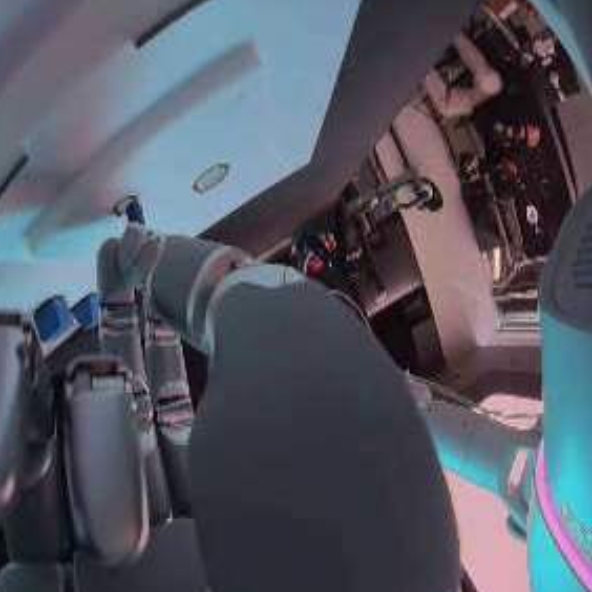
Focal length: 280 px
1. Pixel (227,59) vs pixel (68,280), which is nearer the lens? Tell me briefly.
The nearer one is pixel (227,59).
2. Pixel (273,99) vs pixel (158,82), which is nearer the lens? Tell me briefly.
The nearer one is pixel (158,82).
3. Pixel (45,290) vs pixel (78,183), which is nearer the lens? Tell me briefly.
The nearer one is pixel (78,183).
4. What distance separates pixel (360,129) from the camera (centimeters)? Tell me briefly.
Somewhere near 25.8 centimetres.
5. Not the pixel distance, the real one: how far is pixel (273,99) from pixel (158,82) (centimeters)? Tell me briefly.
About 6.9 centimetres apart.
